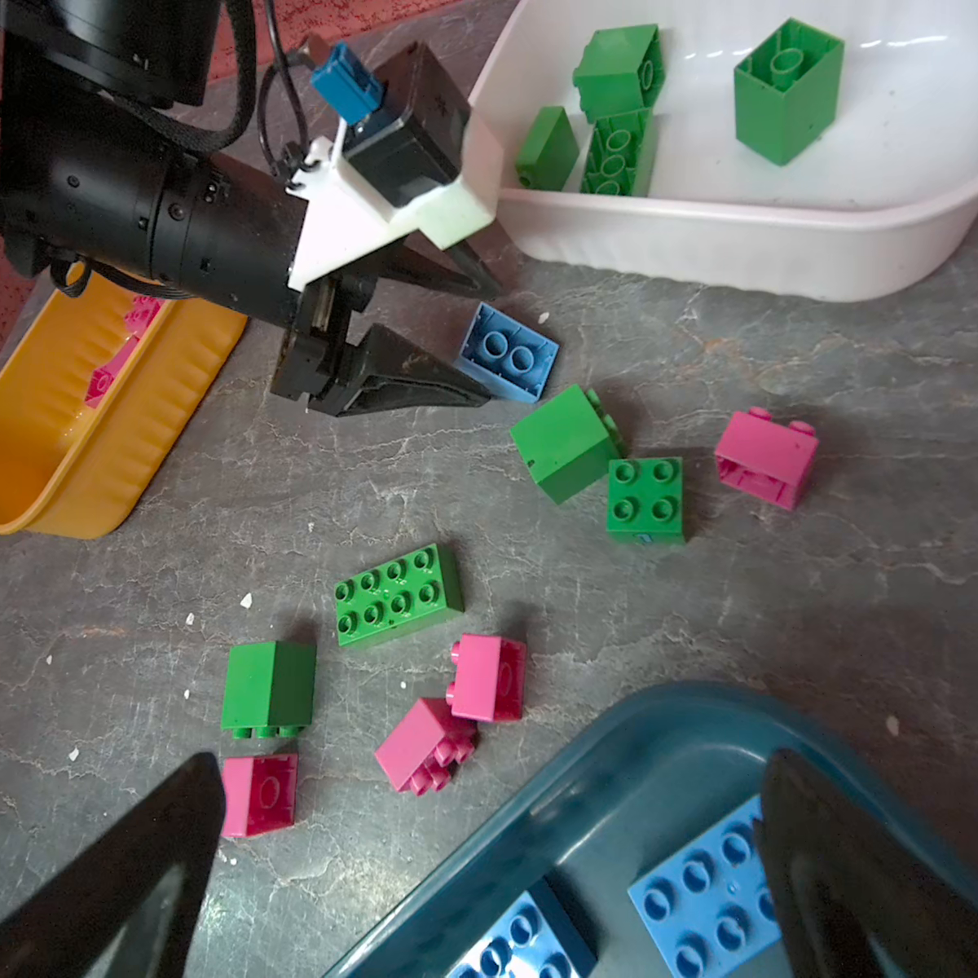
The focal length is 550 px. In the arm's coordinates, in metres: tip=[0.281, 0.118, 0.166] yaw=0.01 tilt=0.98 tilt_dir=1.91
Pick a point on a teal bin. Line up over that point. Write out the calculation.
Teal bin: pixel (640, 711)
Where the gripper would land: (624, 765)
Gap right in the image ≈ 0.013 m
Gap up in the image ≈ 0.015 m
Image right, in the arm's axes = (cos(yaw), sin(yaw)) = (cos(0.01), sin(0.01)) = (1.000, 0.010)
Image up, in the arm's axes = (-sin(yaw), cos(yaw)) = (-0.010, 1.000)
Move = gap right × image right + gap up × image up = 0.013 × (1.000, 0.010) + 0.015 × (-0.010, 1.000) = (0.013, 0.015) m
Target = tip + move = (0.281, 0.118) + (0.013, 0.015) = (0.294, 0.133) m
Length of the move = √(0.013² + 0.015²) = 0.01985 m
Lined up to begin with (within 0.02 m)? 0.01985 < 0.02, so yes
